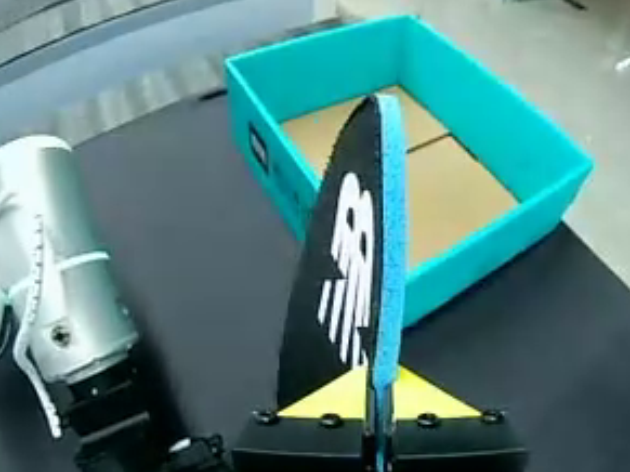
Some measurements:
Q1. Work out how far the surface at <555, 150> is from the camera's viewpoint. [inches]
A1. Around 19.3 in

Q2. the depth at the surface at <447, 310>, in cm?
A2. Around 49.8 cm

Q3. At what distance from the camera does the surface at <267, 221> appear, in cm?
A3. Around 57.2 cm

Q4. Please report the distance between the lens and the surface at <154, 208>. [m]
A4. Around 0.583 m

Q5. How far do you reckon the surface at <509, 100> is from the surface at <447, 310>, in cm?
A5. Around 27.8 cm

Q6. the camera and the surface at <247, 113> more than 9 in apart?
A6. Yes

